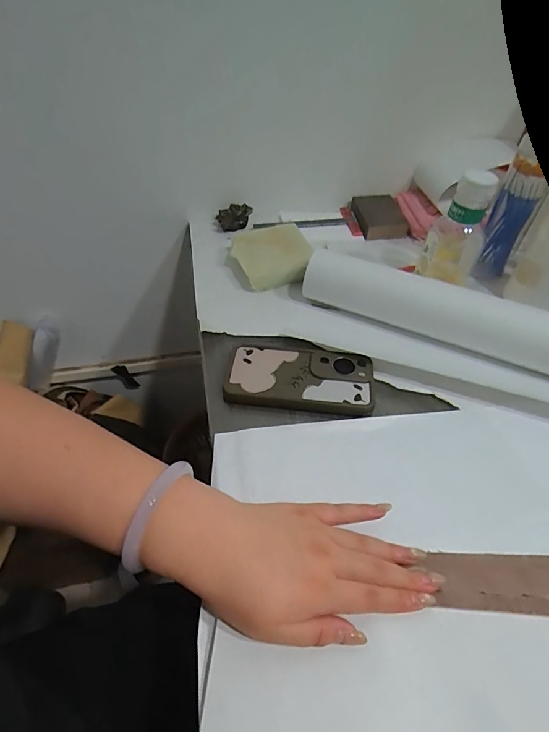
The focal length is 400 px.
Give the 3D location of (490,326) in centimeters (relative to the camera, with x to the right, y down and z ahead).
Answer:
(25.3, -4.7, 47.2)

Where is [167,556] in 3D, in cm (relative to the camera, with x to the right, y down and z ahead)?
(-7.4, 13.1, 27.7)

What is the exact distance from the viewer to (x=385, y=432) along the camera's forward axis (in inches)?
16.31

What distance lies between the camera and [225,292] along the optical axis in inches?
22.24

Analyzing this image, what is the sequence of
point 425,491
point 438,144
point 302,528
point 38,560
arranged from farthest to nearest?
point 38,560 → point 438,144 → point 425,491 → point 302,528

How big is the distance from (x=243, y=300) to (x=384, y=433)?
0.26m

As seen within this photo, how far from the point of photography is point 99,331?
0.86 m

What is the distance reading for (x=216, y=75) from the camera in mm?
339

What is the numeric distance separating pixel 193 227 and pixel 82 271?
0.21m

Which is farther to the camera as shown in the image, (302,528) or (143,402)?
(143,402)

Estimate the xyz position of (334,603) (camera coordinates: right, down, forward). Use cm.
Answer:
(4.3, 16.9, 28.8)

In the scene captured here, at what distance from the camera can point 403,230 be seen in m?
0.65

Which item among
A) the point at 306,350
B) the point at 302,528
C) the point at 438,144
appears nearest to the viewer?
the point at 302,528

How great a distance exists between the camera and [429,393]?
1.480 feet

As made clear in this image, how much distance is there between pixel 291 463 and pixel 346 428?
6.7 centimetres

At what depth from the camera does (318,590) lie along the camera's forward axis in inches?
11.26

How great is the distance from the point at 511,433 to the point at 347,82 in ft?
1.48

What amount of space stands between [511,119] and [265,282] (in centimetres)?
48.7

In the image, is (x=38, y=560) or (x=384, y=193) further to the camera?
(x=38, y=560)

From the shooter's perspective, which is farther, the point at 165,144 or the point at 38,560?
the point at 38,560

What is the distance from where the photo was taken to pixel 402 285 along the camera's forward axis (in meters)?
0.49

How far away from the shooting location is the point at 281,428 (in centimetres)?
41.0

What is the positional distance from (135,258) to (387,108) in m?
0.46
